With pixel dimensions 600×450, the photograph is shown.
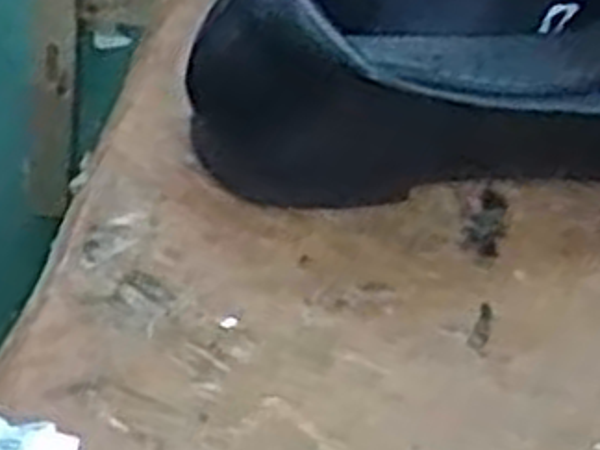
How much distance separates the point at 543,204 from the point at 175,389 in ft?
0.40

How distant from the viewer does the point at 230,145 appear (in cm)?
36.7

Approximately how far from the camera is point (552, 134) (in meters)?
0.35

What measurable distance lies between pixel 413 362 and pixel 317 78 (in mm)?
73

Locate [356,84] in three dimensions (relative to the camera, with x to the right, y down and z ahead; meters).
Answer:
(0.013, -0.033, 0.331)

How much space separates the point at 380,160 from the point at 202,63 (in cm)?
5.1

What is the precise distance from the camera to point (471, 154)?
361 millimetres

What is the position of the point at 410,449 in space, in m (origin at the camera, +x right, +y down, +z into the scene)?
(0.025, 0.052, 0.324)

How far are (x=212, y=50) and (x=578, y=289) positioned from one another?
0.11 metres

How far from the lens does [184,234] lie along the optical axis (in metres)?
0.36

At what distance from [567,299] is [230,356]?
0.09 m

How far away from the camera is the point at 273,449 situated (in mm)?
320

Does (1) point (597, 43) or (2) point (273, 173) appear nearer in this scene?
(2) point (273, 173)

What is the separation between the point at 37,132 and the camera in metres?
1.38

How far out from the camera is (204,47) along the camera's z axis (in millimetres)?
353

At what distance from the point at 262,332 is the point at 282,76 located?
63 mm

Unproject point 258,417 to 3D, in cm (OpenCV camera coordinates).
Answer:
(-1.0, 4.5, 32.6)

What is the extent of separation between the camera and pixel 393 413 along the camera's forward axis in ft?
1.09

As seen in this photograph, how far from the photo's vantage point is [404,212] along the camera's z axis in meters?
0.38
